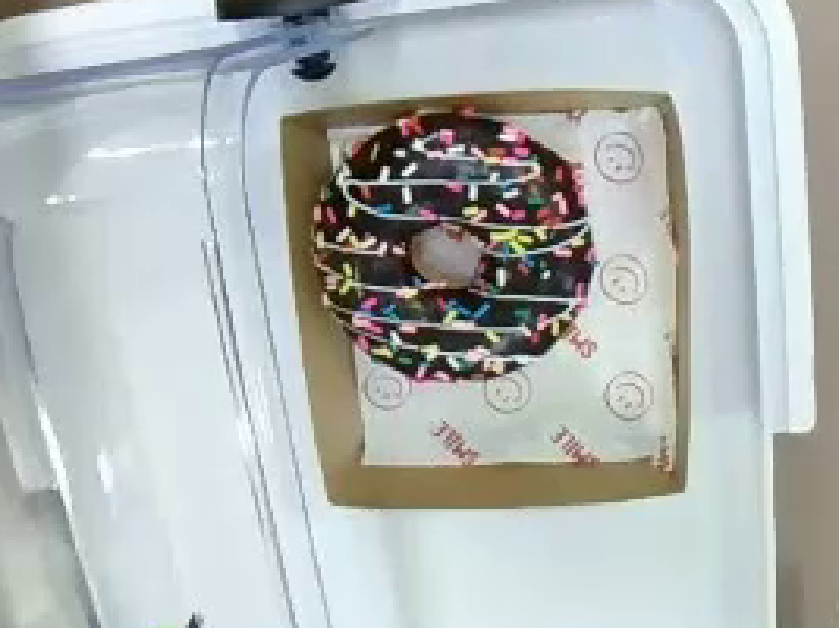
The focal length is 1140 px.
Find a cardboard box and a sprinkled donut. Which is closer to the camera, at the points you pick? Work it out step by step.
Cardboard box: pixel (507, 485), depth ~ 40.7 cm
Sprinkled donut: pixel (498, 202), depth ~ 36.0 cm
Depths: 36.0 < 40.7
Answer: sprinkled donut
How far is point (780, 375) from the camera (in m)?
0.39
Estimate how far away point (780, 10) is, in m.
0.35
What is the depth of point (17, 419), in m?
0.42
